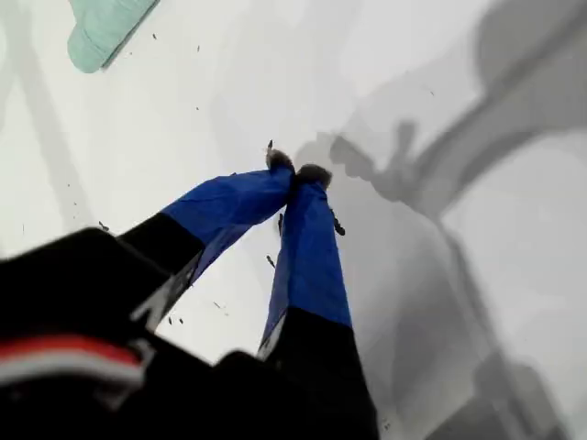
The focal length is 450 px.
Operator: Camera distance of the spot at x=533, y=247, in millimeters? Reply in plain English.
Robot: Seen from the camera, the spot at x=533, y=247 lies at a depth of 150 millimeters.
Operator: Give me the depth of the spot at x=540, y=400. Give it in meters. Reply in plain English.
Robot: The z-distance from the camera to the spot at x=540, y=400 is 0.157 meters.
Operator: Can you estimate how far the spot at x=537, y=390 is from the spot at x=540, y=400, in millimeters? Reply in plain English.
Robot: The direct distance between the spot at x=540, y=400 and the spot at x=537, y=390 works out to 4 millimeters.
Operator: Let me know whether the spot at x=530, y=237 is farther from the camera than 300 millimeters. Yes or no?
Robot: No
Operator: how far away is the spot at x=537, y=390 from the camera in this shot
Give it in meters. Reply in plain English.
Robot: From the viewpoint of this photo, the spot at x=537, y=390 is 0.157 meters away.
